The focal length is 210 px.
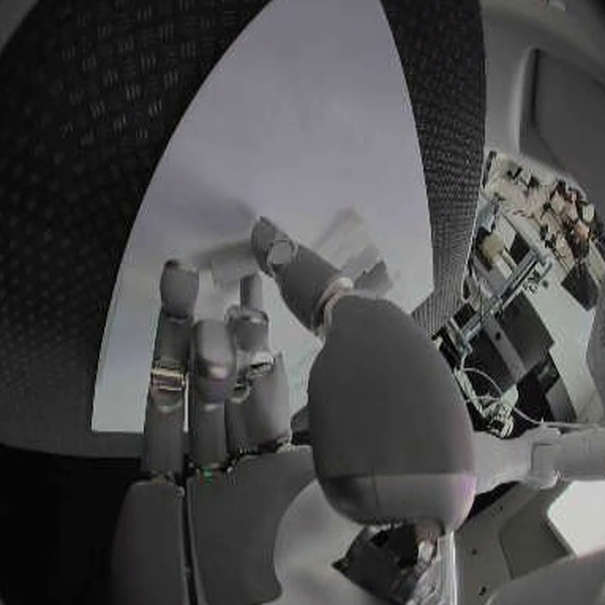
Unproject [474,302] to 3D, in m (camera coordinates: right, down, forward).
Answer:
(1.407, -0.030, 1.414)

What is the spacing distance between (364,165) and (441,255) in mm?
217

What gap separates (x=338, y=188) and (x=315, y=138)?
0.110 feet

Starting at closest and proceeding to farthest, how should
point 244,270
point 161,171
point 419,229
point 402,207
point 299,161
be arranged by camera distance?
point 161,171 → point 299,161 → point 244,270 → point 402,207 → point 419,229

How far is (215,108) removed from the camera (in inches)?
2.88

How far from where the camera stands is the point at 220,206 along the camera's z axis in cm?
10.4

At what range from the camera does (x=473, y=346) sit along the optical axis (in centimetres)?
98.1

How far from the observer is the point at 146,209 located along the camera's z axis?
0.276ft

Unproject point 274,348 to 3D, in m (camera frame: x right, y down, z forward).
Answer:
(-0.030, 0.039, 0.219)

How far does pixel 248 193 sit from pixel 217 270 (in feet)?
0.145

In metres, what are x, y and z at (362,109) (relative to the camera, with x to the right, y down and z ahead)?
(0.034, -0.087, 0.100)

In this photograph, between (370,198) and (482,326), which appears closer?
(370,198)

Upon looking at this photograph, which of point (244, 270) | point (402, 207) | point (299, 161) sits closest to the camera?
point (299, 161)

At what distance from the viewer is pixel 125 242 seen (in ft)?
0.297

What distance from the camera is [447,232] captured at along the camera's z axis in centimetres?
23.7

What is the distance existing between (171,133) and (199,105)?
0.056 ft

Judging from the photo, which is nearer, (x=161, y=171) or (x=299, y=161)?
(x=161, y=171)

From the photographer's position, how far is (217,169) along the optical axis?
0.299 feet

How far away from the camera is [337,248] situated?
0.149m

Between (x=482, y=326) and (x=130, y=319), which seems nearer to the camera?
(x=130, y=319)

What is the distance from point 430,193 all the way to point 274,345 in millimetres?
197

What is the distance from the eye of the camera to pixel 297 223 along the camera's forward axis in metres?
0.133

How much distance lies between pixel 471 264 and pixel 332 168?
119.5 cm
